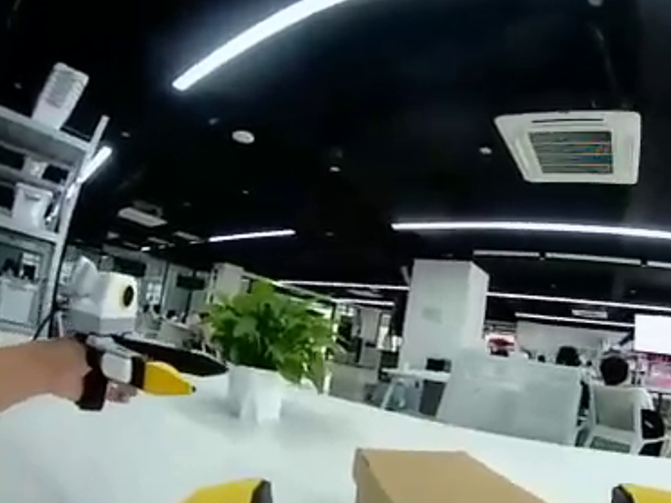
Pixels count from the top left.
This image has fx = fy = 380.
the spot at (x=459, y=150) distance to camera (feet): 10.0
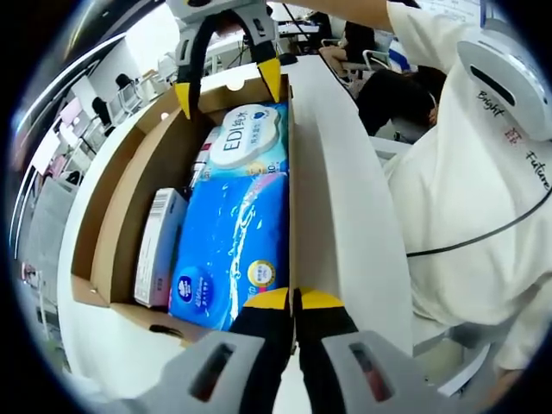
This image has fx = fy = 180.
the spot at (x=177, y=109) distance to camera (feet): 0.7
